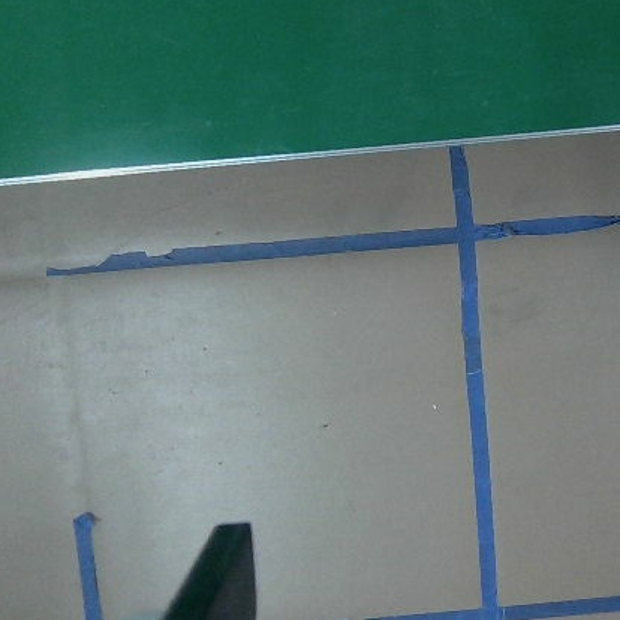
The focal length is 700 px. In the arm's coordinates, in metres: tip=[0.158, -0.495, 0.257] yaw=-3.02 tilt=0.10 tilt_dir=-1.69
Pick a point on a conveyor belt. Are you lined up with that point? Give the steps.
Conveyor belt: pixel (375, 27)
Where the gripper would land: (420, 369)
Gap right in the image ~ -0.020 m
Gap up in the image ~ 0.181 m
Image right, in the arm's axes = (cos(yaw), sin(yaw)) = (cos(-3.02), sin(-3.02)) = (-0.993, -0.121)
Image up, in the arm's axes = (-sin(yaw), cos(yaw)) = (0.121, -0.993)
Move = gap right * image right + gap up * image up = -0.020 * (-0.993, -0.121) + 0.181 * (0.121, -0.993) = (0.042, -0.177) m
New position = tip + move = (0.158, -0.495) + (0.042, -0.177) = (0.200, -0.672) m
Length of the move = sqrt(0.042**2 + (-0.177)**2) = 0.182 m
Lined up (within 0.02 m)? 0.182 >= 0.02, so no
